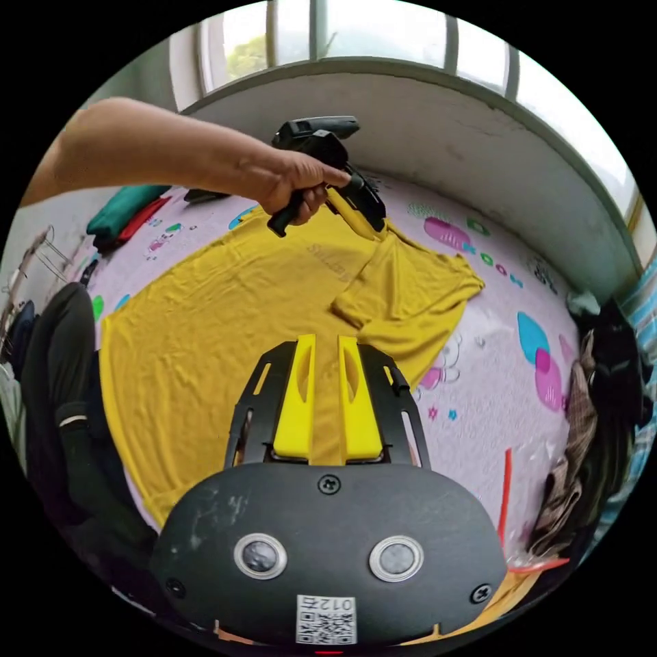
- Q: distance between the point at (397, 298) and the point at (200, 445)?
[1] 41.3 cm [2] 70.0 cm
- 1
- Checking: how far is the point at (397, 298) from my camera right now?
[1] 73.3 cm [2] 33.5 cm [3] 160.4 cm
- 2
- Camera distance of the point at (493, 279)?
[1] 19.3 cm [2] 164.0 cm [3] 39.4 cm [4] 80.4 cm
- 3
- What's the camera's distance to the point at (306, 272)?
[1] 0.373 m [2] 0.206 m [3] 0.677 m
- 1
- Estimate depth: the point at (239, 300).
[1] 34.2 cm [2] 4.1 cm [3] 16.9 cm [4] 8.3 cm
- 1
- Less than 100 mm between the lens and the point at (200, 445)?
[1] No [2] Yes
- 1
